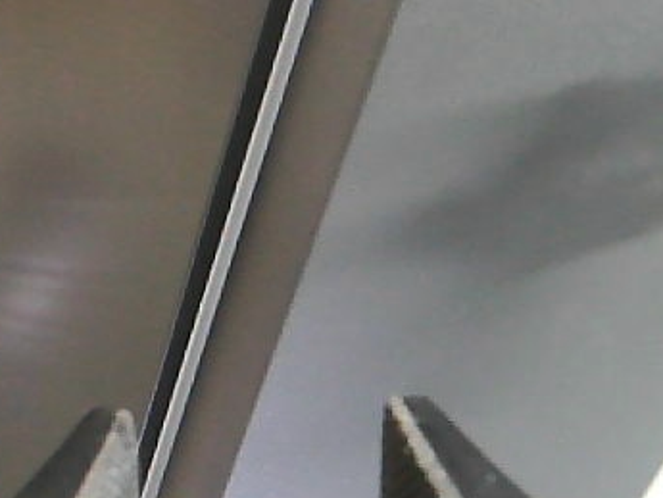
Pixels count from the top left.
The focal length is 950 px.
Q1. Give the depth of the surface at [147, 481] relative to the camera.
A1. About 67.6 centimeters

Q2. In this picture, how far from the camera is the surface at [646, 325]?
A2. About 62.4 centimeters

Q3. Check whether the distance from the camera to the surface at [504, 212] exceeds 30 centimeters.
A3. Yes

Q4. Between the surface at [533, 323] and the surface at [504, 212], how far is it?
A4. About 10.1 centimeters

